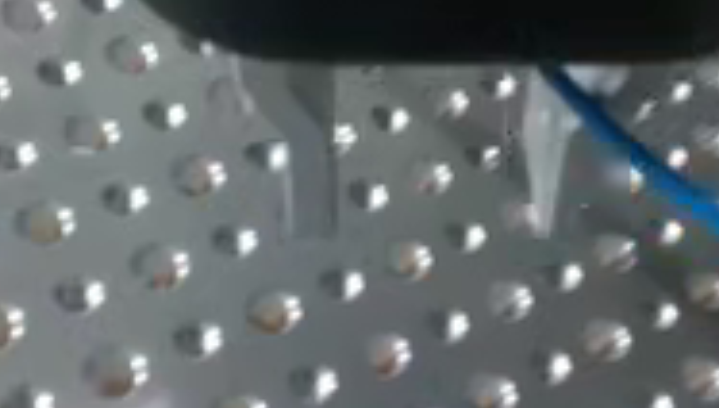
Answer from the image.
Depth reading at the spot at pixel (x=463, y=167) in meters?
0.226
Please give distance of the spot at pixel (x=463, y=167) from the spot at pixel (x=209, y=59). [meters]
0.053
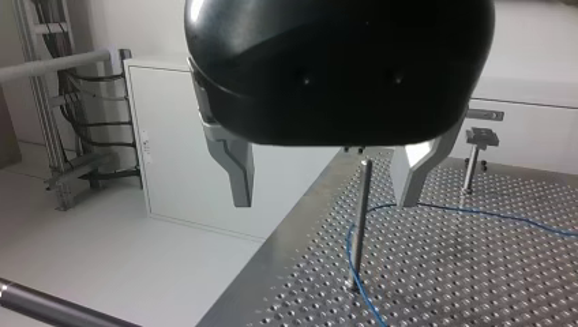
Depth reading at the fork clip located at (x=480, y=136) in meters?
0.629
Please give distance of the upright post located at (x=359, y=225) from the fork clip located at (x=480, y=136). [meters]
0.307
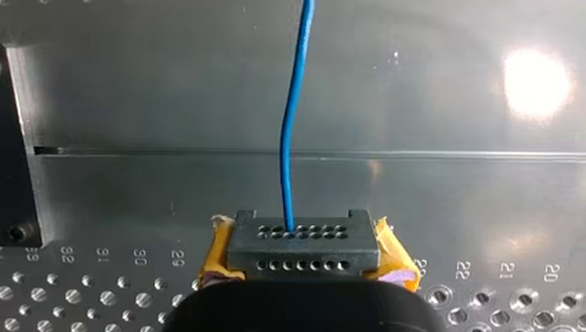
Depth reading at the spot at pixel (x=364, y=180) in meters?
0.192
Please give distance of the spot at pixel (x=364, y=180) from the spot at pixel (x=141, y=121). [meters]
0.107
